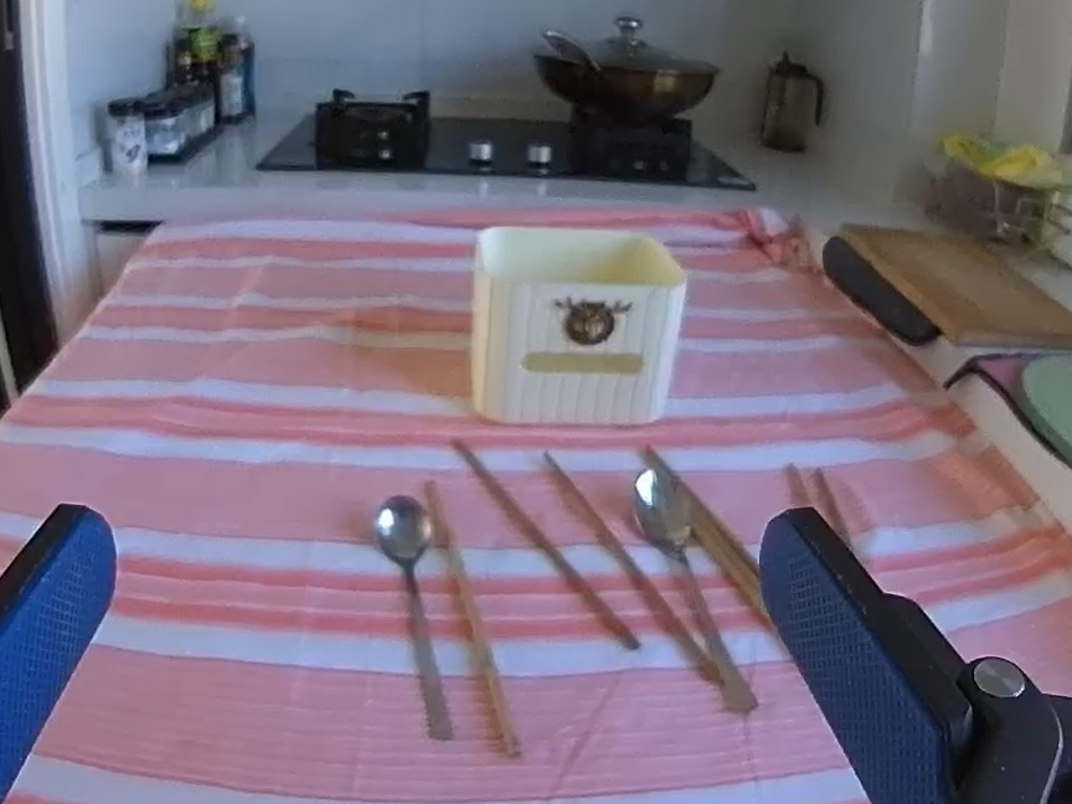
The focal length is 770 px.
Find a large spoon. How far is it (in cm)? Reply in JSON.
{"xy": [403, 527], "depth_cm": 46.8}
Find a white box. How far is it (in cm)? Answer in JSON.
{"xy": [576, 326], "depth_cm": 57.1}
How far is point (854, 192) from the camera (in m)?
1.12
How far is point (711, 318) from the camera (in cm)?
79.5
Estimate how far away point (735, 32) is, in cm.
144.3
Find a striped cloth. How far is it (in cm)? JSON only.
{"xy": [238, 792], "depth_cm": 29.6}
